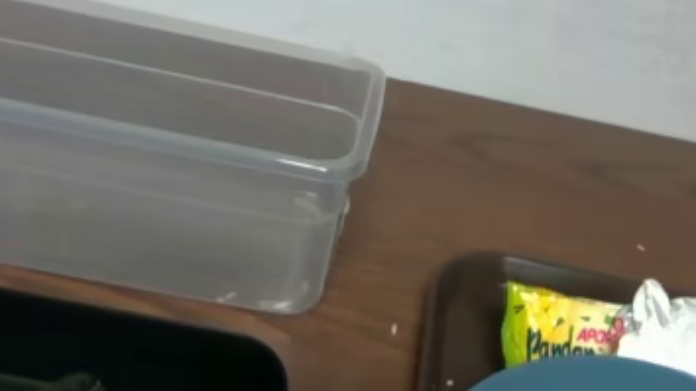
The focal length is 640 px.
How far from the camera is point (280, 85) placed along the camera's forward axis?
0.391 metres

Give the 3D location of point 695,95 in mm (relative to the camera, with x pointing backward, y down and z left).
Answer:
(-584, -97, -334)

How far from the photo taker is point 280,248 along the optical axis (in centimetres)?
31.0

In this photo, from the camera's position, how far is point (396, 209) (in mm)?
435

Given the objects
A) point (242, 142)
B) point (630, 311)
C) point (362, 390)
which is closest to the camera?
point (362, 390)

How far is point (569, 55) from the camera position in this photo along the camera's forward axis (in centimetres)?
57.9

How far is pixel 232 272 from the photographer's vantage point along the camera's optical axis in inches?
12.73

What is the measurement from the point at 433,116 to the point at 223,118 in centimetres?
22.3

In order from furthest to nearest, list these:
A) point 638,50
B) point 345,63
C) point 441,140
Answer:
point 638,50 > point 441,140 > point 345,63

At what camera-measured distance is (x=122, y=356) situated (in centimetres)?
27.5

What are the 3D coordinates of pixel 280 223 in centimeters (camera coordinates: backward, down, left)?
(-29.9, 1.3, 3.0)

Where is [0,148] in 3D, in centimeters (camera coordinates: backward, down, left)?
(-29.7, -2.1, 15.3)

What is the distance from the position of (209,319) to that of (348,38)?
1.154ft

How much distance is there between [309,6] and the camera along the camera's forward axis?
589mm

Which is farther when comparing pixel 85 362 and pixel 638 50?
pixel 638 50

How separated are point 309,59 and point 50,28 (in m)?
0.161

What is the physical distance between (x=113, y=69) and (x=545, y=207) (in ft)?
1.021

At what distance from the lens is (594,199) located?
1.602 feet

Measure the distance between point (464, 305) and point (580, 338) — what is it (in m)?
0.067

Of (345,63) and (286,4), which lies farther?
(286,4)

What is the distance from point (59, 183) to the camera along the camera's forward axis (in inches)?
11.98

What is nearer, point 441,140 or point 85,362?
point 85,362

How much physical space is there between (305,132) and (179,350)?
17.1 cm
